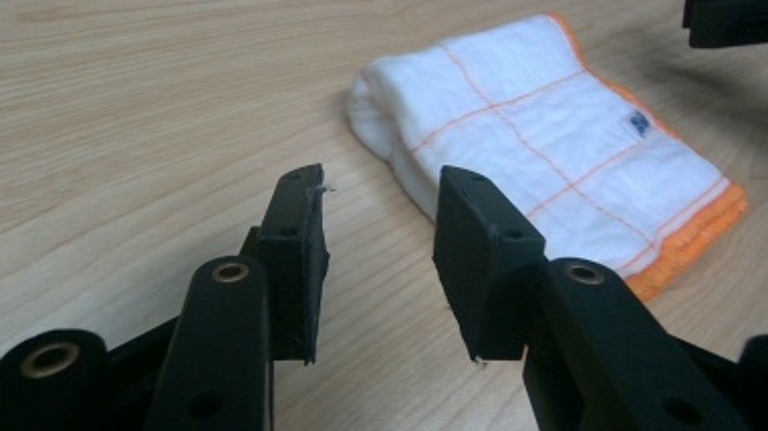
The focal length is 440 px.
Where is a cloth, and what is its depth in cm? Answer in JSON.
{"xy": [490, 103], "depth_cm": 17.9}
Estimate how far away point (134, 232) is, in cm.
13.9
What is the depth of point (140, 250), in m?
0.137
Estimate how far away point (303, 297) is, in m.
0.077
